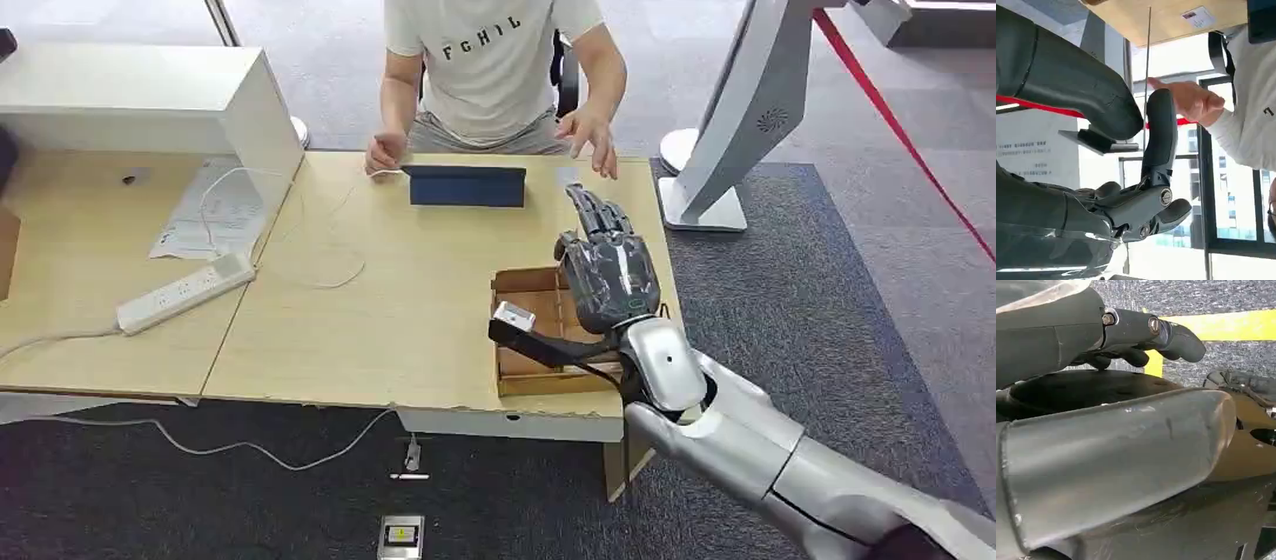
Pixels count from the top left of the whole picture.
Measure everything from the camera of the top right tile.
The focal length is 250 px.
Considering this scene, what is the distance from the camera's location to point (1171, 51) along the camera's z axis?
2.816 metres

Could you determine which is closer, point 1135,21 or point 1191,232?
point 1135,21

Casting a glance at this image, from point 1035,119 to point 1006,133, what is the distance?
25.78 inches

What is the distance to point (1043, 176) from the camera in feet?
11.819

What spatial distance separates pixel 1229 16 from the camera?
536mm

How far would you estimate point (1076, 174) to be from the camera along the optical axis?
3.328 meters

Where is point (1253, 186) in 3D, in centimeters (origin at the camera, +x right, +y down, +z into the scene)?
(155.0, 61.2, 323.9)

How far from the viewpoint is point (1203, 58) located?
10.006 feet

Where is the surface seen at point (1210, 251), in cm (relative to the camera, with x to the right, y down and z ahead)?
(101.1, 151.8, 335.4)

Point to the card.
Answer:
(1147,64)

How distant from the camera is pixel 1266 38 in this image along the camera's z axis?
0.390 metres

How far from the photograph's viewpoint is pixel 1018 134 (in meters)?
3.887

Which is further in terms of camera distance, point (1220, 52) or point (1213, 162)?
point (1213, 162)

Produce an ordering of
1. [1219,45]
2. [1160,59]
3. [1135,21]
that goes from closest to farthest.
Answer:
1. [1135,21]
2. [1219,45]
3. [1160,59]

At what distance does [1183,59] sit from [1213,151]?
133.6 centimetres

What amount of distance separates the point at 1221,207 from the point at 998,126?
3624 mm

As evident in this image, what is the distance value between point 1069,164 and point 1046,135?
60.3 centimetres

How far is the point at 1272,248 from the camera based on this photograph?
2983 mm
